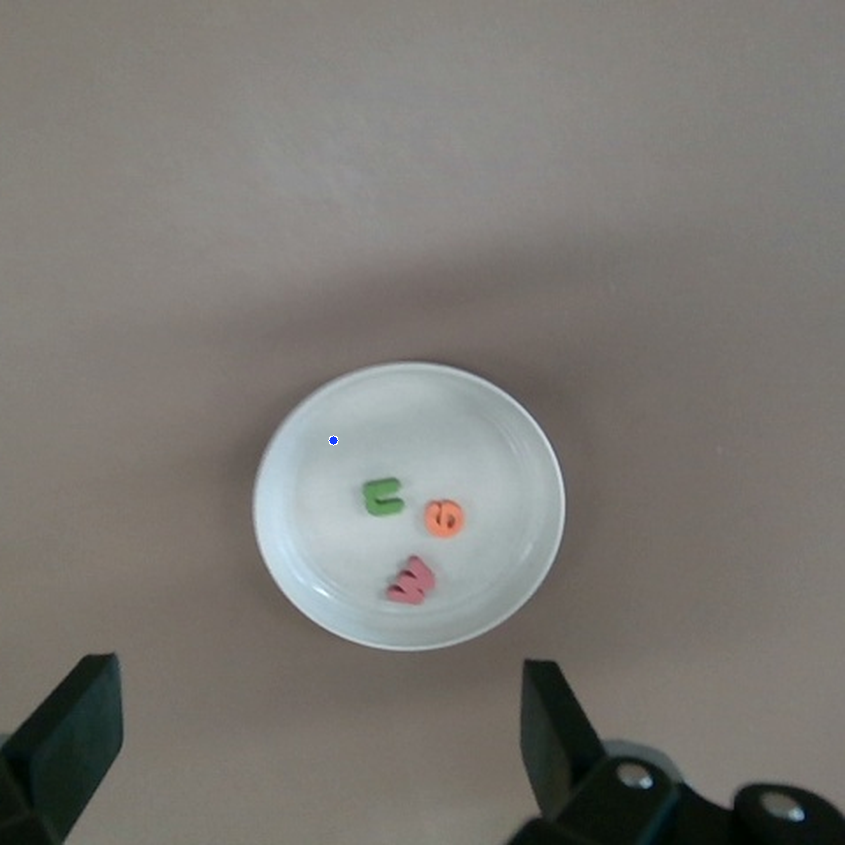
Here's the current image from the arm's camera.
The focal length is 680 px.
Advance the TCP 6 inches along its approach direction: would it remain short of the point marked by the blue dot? yep
